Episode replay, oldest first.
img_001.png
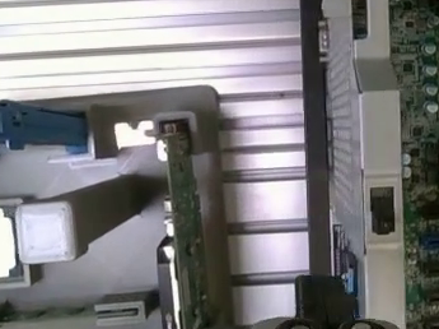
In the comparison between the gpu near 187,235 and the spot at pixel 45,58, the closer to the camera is the gpu near 187,235.
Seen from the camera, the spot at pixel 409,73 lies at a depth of 34cm.
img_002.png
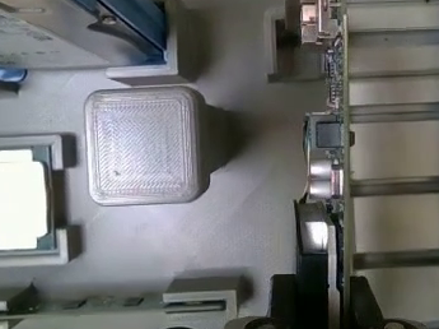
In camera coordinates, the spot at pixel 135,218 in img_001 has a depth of 39cm.
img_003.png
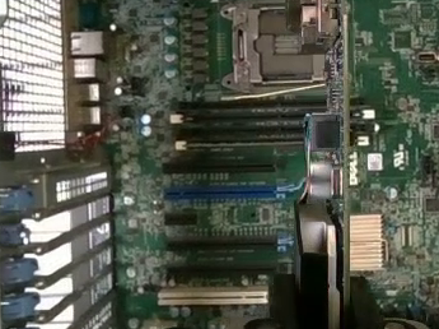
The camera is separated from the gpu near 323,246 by 15cm.
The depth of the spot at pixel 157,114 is 41cm.
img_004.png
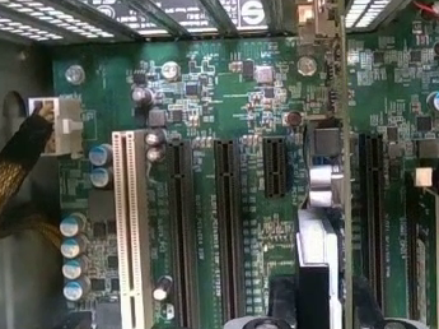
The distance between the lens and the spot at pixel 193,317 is 22cm.
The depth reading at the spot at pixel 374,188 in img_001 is 20cm.
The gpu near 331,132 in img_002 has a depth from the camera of 15cm.
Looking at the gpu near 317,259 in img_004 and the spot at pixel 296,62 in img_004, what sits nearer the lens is the gpu near 317,259 in img_004.
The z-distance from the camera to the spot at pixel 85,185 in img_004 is 23cm.
